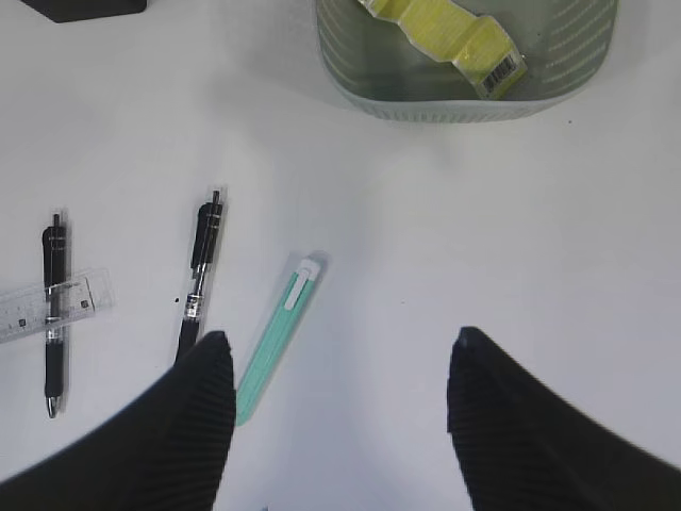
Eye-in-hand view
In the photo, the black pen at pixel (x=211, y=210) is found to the left of the gripper.
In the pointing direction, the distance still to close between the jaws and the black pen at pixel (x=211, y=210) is 9.5 in.
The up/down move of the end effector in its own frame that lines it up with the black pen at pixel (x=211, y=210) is 2.4 in down.
